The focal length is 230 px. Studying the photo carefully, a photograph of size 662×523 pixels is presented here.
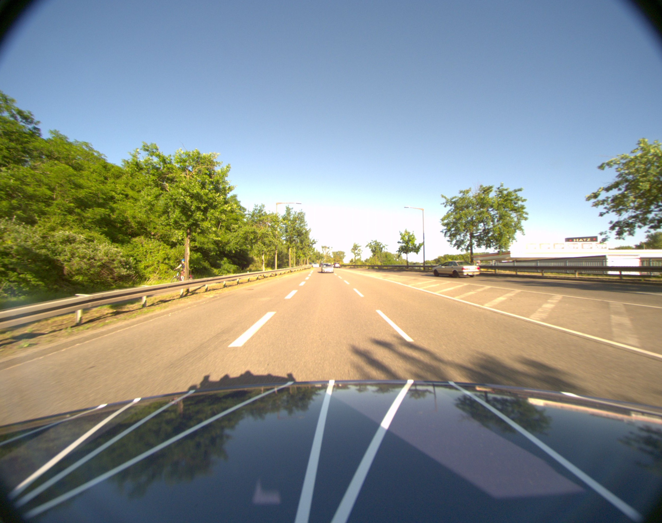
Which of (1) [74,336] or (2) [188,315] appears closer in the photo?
(1) [74,336]

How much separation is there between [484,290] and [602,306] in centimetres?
436

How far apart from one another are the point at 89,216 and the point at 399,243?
34.4 m

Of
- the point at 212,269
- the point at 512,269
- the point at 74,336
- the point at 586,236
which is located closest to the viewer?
the point at 74,336

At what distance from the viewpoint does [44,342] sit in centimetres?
488

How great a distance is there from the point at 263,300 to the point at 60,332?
5.99m

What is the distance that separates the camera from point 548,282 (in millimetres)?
13959

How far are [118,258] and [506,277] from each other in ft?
83.4

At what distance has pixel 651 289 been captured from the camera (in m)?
10.2

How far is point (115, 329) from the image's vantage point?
5905 millimetres

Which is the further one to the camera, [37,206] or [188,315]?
[37,206]

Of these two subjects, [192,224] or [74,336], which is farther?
[192,224]

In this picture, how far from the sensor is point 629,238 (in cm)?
1315

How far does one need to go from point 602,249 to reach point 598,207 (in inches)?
901

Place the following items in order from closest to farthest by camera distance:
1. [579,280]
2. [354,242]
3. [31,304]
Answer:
[31,304] → [579,280] → [354,242]

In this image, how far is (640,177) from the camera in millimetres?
10398

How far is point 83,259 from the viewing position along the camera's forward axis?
426 inches

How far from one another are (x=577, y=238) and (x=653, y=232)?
91.9 feet

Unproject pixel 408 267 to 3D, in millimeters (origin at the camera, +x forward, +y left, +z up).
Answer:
(36236, -11935, -471)

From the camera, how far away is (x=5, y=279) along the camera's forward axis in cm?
914

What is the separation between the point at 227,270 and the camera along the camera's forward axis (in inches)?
1114

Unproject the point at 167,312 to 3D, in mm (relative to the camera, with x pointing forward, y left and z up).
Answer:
(7724, 5488, -1620)

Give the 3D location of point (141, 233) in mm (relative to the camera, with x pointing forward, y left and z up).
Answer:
(18727, 15360, 2500)
